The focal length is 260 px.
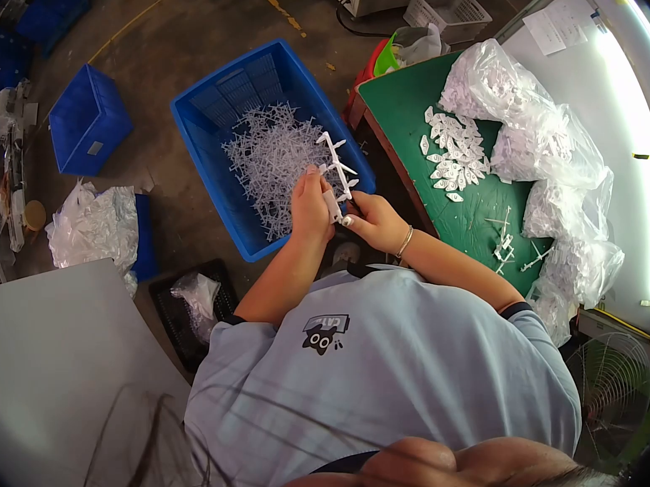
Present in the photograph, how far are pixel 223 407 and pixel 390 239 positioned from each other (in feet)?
1.007

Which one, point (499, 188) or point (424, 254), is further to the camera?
point (499, 188)

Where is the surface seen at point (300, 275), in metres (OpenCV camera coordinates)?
(-0.037, 0.048, 0.380)

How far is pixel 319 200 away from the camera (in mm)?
366

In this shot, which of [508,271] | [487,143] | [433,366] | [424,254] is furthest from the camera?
[508,271]

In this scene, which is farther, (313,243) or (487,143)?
(487,143)

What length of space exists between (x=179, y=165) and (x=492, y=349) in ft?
5.569

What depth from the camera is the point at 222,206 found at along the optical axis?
3.043 ft

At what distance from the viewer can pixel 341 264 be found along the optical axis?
1372 millimetres

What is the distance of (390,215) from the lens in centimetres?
37.9

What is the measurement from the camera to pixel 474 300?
25.7 centimetres

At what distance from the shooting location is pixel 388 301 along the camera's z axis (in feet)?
0.877

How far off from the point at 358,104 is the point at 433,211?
15.08 inches

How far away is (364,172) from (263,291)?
67.0 cm

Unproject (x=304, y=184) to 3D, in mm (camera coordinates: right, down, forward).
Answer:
(-30, -87, 375)

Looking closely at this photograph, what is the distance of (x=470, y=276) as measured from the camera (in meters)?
0.336

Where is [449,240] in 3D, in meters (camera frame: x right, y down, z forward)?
(0.348, -0.008, 0.663)

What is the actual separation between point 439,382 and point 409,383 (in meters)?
0.028

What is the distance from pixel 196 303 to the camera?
114.2 centimetres

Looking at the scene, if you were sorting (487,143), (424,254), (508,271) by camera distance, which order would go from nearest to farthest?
1. (424,254)
2. (487,143)
3. (508,271)

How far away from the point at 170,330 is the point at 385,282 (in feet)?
4.422

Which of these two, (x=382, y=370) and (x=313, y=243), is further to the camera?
(x=313, y=243)

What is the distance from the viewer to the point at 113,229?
1.008 m
